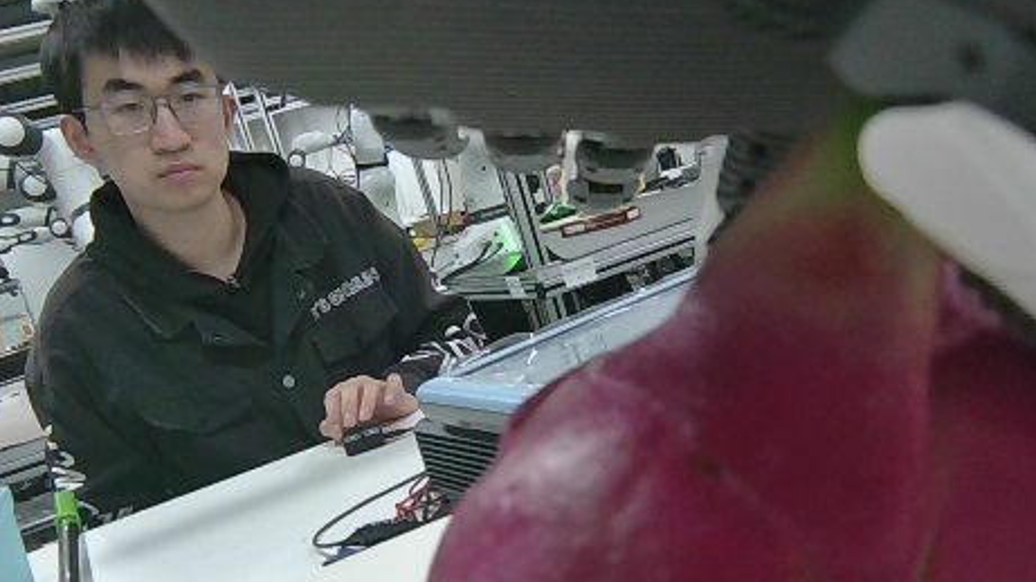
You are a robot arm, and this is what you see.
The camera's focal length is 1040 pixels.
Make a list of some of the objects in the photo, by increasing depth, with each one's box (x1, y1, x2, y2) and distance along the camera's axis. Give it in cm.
1. blue-gray electronic device: [416, 267, 694, 499], 64.4 cm
2. eyeglasses: [76, 83, 222, 135], 111.5 cm

